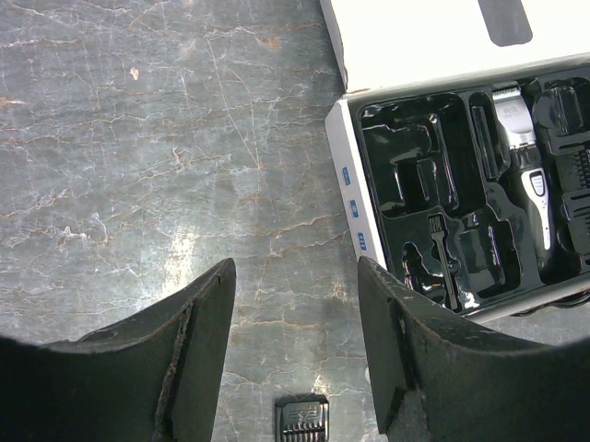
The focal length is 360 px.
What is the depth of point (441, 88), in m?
0.32
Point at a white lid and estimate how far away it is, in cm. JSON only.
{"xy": [392, 45], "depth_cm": 29.5}
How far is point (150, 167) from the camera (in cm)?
31.7
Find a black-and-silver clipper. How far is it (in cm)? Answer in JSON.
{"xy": [529, 189], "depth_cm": 32.4}
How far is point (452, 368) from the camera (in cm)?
5.9
